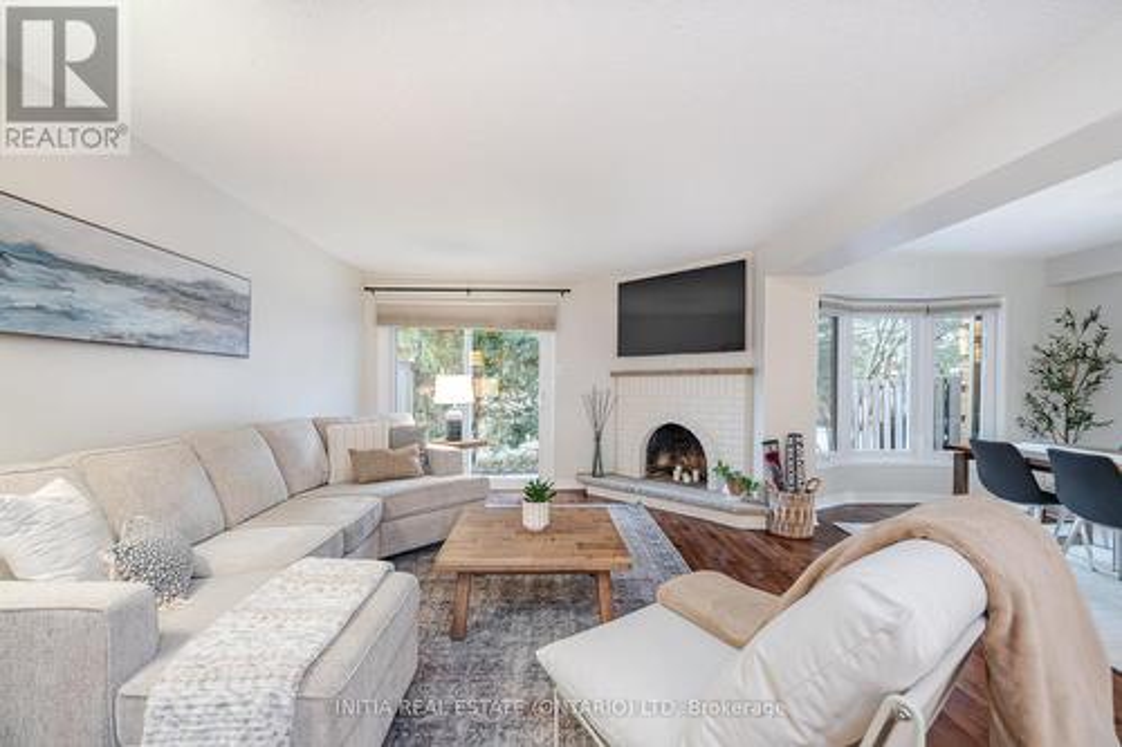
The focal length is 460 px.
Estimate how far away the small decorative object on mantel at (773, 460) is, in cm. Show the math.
Endpoints: (772, 438), (777, 488)
Real size ~ 39.8 cm
Size in pixels = sqrt((777 - 772)**2 + (488 - 438)**2) = 50 px
Distance = focal length * real size / size in pixels = 460 * 39.8 / 50 = 366.2 cm
